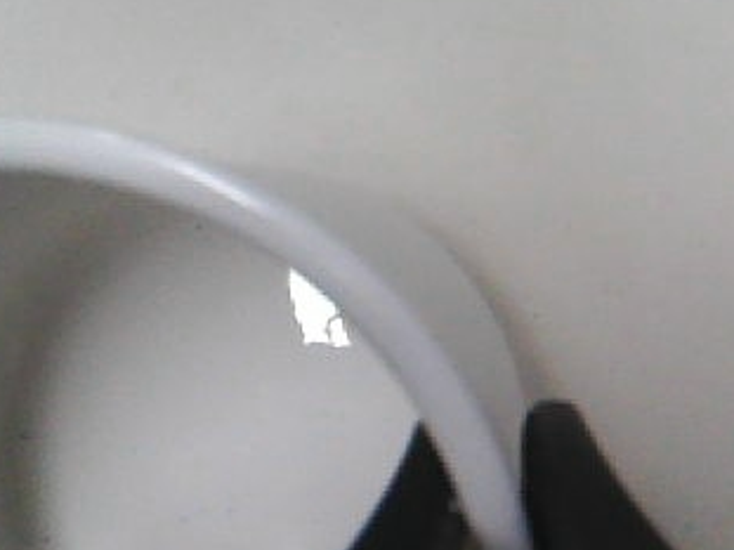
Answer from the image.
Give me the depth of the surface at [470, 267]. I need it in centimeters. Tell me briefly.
It's 21.4 cm away.
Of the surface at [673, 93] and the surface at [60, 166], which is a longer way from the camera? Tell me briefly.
The surface at [673, 93] is more distant.
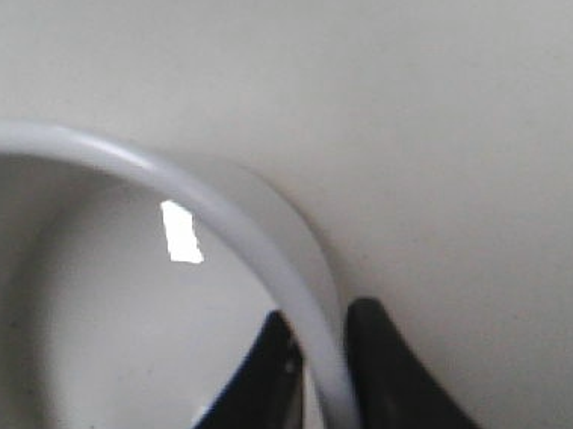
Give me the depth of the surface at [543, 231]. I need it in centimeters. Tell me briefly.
It's 19.5 cm away.
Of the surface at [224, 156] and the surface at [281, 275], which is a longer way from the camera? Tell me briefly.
The surface at [224, 156] is more distant.
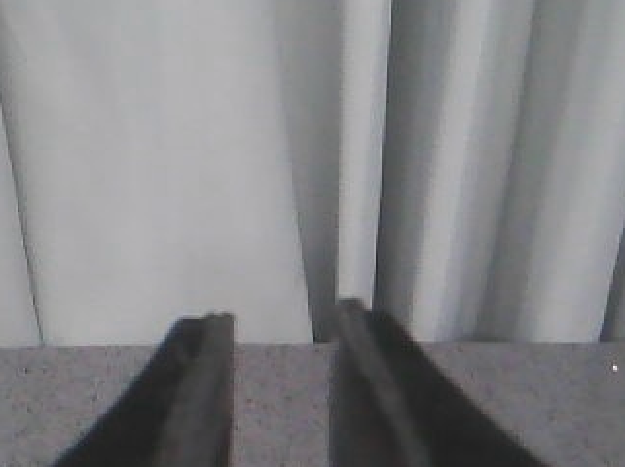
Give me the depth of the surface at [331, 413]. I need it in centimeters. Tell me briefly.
It's 12.2 cm away.
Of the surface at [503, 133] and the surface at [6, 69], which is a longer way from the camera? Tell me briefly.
The surface at [503, 133] is more distant.
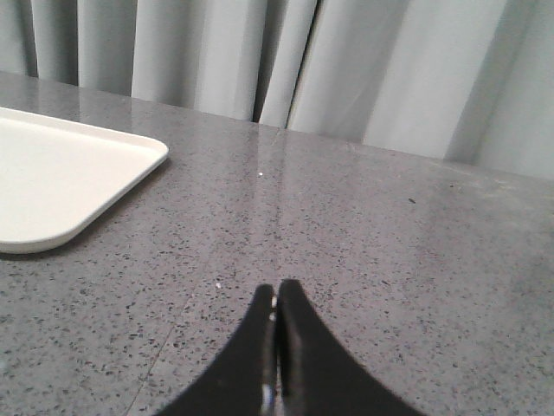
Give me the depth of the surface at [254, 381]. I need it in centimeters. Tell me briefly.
It's 6.9 cm away.
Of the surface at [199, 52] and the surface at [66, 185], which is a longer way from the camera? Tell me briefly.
The surface at [199, 52] is more distant.
